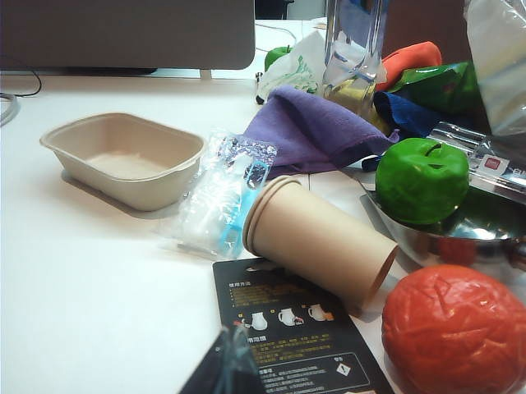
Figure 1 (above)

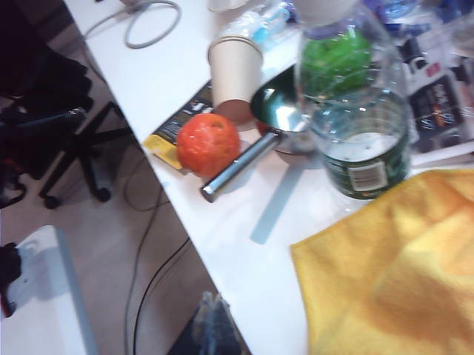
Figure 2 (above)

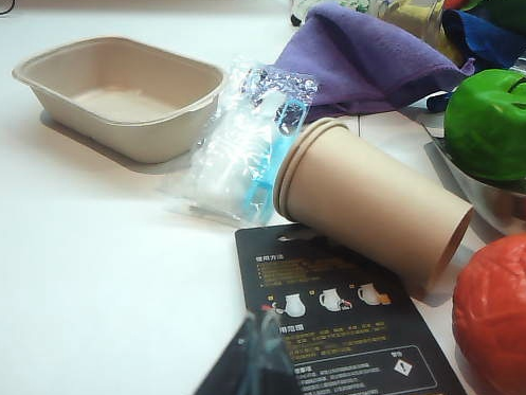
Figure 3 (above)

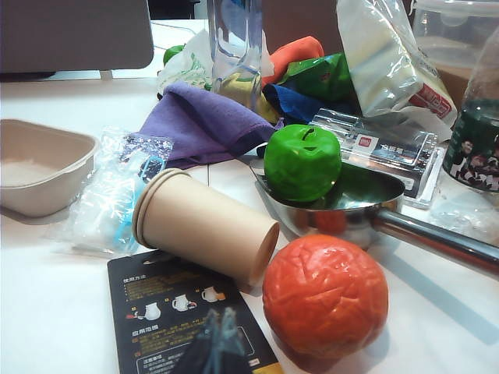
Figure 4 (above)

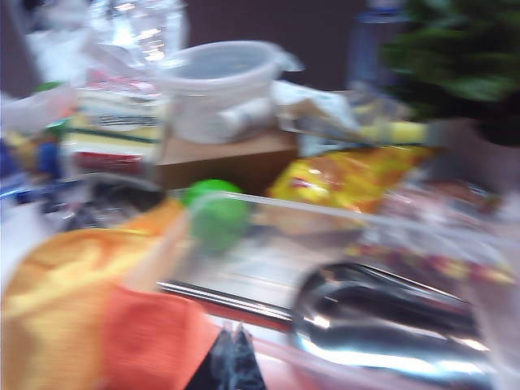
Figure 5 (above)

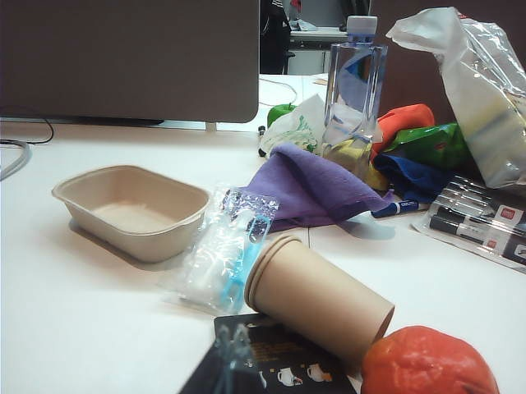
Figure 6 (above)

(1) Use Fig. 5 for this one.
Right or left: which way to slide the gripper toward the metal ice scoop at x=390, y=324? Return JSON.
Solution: {"value": "right"}
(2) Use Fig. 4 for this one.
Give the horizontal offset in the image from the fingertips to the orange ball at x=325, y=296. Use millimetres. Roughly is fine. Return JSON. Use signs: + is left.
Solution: {"left_mm": -47}
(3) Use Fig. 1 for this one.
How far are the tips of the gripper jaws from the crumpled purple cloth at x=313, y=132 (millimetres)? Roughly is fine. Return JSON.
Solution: {"value_mm": 373}
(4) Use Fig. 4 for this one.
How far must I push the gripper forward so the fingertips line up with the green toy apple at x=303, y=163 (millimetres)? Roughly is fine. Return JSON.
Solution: {"value_mm": 239}
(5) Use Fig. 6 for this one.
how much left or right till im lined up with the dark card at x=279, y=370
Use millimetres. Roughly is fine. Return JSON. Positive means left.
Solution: {"left_mm": -15}
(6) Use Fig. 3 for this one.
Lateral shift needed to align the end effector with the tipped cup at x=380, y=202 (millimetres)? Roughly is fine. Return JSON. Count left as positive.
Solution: {"left_mm": -47}
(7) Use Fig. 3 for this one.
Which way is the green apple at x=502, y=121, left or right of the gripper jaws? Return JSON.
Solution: {"value": "right"}
